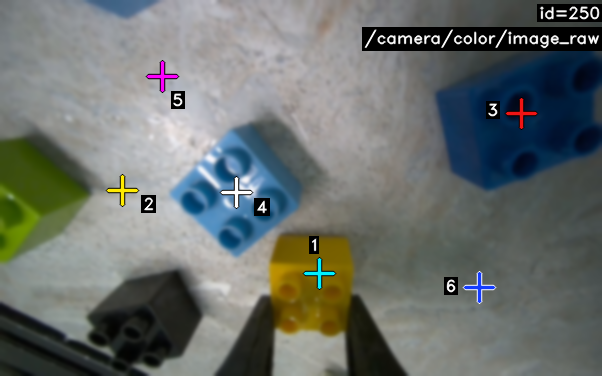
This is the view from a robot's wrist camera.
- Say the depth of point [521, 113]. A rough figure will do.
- approximately 6 cm
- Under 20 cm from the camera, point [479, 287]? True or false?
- true
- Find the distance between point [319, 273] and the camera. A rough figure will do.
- approximately 8 cm
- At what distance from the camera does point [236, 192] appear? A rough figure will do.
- approximately 7 cm
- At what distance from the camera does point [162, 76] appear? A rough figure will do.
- approximately 7 cm
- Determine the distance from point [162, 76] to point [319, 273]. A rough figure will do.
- approximately 9 cm
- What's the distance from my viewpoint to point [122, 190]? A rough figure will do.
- approximately 9 cm
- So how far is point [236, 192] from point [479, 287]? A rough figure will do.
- approximately 13 cm
